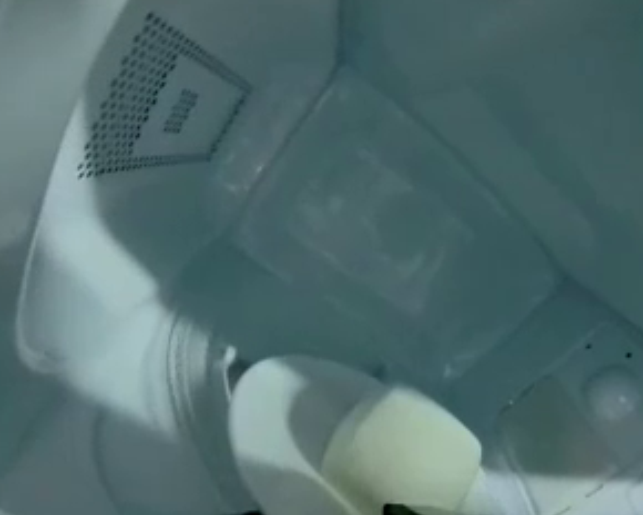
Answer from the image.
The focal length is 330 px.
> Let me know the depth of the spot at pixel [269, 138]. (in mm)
257
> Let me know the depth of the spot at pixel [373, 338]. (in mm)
304
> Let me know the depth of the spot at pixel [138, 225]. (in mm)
152
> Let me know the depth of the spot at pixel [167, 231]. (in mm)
182
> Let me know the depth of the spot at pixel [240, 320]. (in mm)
198
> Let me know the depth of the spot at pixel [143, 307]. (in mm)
149
